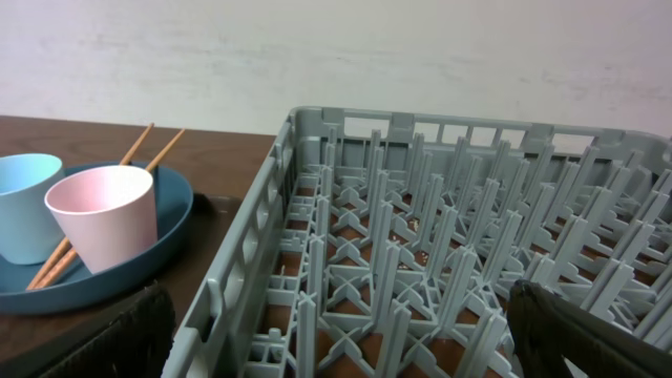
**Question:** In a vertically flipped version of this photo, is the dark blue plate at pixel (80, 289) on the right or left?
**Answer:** left

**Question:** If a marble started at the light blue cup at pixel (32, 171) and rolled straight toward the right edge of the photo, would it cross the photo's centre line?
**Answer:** yes

